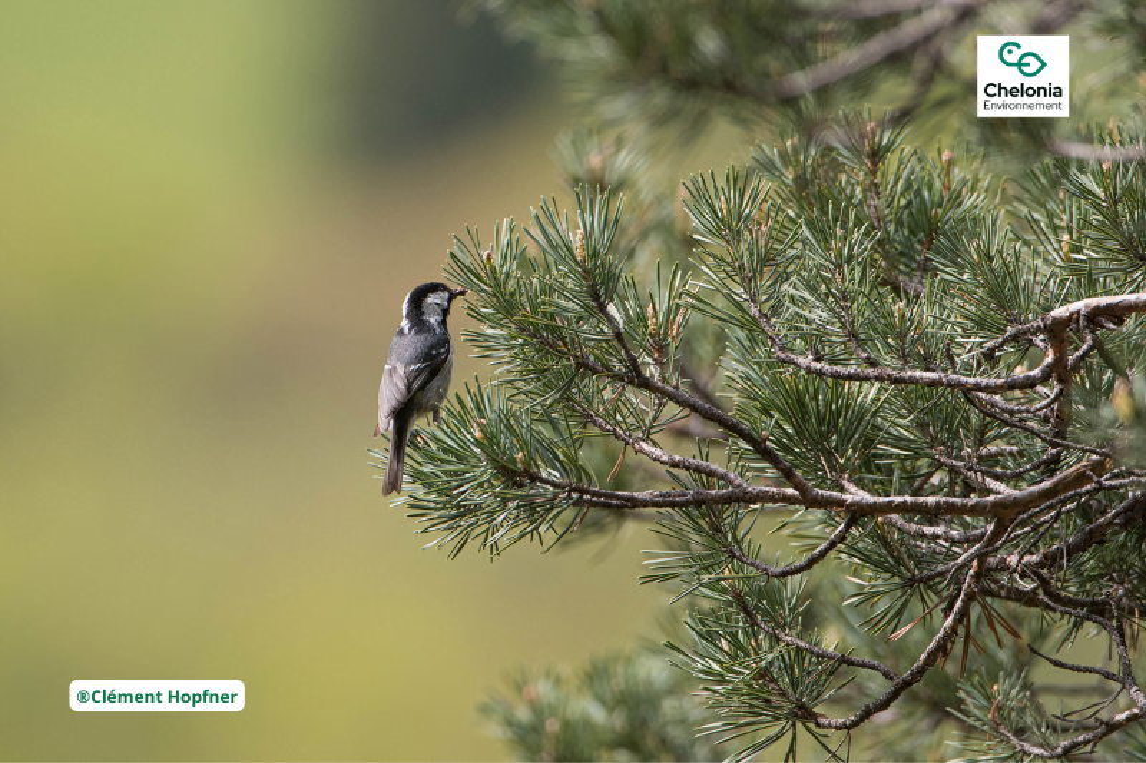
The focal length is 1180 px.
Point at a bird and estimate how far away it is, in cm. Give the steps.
Location: (414, 370)
Edges: (386, 493), (437, 284)
Size in the image = sqrt((437 - 386)^2 + (493 - 284)^2) = 215 px
Physical size ≈ 10.5 cm
Distance from the camera = focal length * physical size / size in the image = 1180 * 10.5 / 215 = 57.6 cm
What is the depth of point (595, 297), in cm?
38.2
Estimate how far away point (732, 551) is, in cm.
41.3
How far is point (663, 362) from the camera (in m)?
0.392
